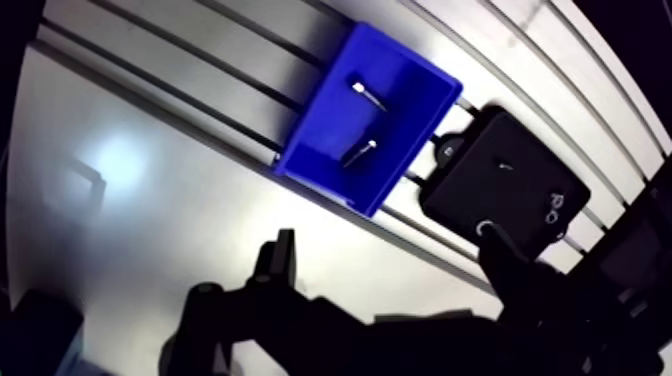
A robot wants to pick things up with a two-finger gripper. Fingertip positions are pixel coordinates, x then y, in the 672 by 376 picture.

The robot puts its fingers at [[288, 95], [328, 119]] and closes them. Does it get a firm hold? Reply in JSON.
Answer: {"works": true}

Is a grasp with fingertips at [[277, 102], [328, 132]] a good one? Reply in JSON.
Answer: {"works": true}

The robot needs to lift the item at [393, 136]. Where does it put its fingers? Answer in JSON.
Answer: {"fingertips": [[311, 73], [336, 88]]}

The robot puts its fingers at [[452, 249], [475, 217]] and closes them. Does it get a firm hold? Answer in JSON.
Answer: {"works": true}

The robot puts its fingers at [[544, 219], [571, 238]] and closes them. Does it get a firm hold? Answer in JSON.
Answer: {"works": false, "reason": "blocked"}

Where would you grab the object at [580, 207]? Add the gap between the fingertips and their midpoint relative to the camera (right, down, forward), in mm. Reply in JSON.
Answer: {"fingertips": [[527, 152], [546, 126]], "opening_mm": 39, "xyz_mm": [247, -60, 387]}

